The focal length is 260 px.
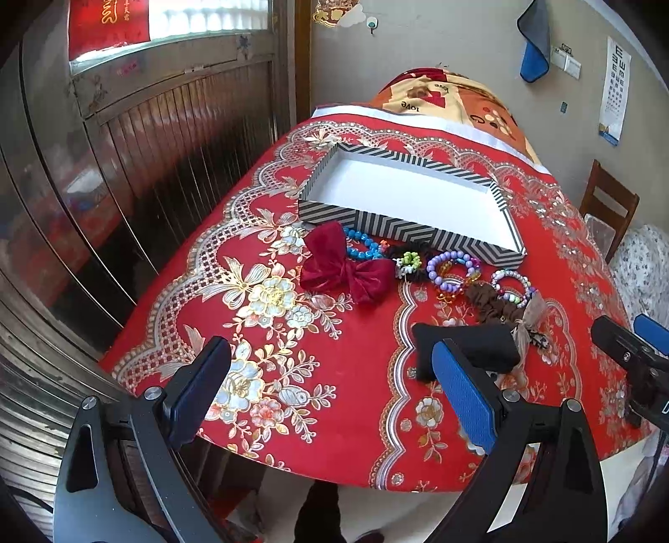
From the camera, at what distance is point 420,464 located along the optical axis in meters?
0.164

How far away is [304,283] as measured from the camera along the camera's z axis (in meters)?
0.273

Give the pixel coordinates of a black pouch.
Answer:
[464,347]

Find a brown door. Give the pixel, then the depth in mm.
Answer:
(167, 125), 332 mm

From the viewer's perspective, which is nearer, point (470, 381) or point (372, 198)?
point (470, 381)

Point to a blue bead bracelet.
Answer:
(362,247)

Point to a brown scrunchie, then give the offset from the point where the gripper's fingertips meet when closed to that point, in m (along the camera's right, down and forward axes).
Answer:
(491, 305), offset (0.185, 0.002, 0.124)

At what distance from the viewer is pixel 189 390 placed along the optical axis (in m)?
0.072

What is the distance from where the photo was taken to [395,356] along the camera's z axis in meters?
0.235

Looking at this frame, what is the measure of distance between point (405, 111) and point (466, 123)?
175mm

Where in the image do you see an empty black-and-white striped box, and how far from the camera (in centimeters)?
(408, 234), 31.8 centimeters

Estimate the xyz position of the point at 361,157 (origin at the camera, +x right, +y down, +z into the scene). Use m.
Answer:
(0.061, -0.230, 0.474)

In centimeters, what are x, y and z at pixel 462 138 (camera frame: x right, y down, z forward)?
(33.4, -34.5, 53.2)

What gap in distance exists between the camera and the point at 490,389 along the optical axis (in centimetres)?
7.0

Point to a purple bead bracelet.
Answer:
(444,266)

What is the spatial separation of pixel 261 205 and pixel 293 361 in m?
0.251

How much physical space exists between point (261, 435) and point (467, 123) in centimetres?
78.7

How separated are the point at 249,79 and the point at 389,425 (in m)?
0.769

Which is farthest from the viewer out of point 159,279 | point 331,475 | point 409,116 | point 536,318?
point 409,116

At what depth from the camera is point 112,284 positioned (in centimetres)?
29.1

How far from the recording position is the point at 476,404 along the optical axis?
6.8 centimetres

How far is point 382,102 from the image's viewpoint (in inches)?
23.67

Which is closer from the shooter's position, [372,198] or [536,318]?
[536,318]
